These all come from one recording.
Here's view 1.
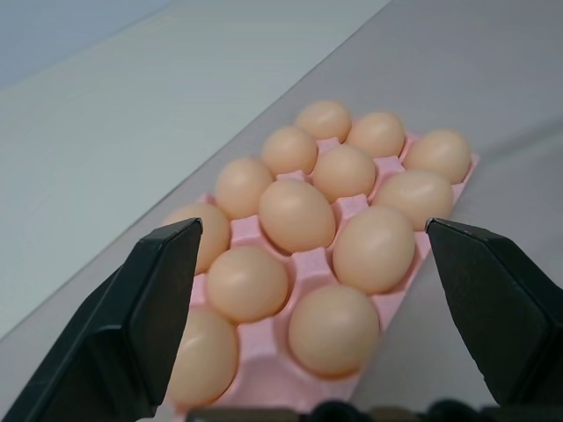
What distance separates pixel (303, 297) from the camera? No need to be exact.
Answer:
17 centimeters
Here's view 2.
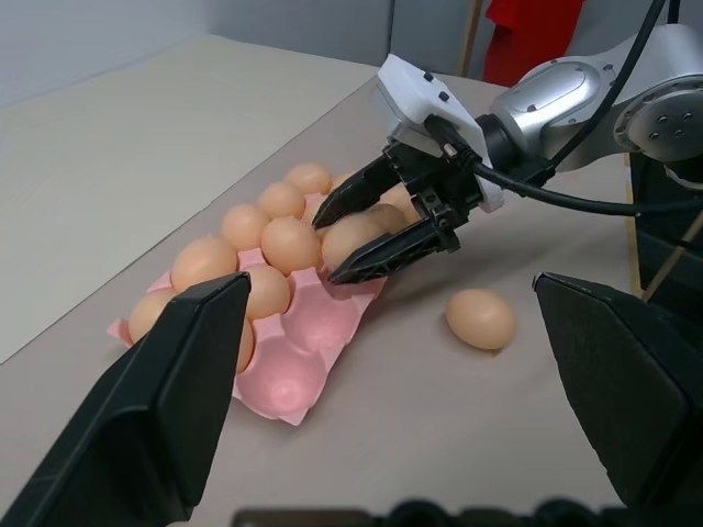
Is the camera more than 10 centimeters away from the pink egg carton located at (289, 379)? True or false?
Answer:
True
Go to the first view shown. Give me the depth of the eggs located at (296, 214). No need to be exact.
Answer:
18 centimeters
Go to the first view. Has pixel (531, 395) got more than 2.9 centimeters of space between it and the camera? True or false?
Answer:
True
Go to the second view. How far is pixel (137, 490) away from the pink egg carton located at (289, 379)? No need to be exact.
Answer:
20 centimeters
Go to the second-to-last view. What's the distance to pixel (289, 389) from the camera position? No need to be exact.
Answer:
15 centimeters
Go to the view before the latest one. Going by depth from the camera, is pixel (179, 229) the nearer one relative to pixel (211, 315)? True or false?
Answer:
True
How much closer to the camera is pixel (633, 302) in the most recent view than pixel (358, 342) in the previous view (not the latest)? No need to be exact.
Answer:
7 centimeters
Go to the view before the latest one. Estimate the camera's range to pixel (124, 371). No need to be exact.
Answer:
6 centimeters
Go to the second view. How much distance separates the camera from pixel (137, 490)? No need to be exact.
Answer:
6 centimeters
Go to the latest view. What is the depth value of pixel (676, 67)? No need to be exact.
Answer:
22 centimeters
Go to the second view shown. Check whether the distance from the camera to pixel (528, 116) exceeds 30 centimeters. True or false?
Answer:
False
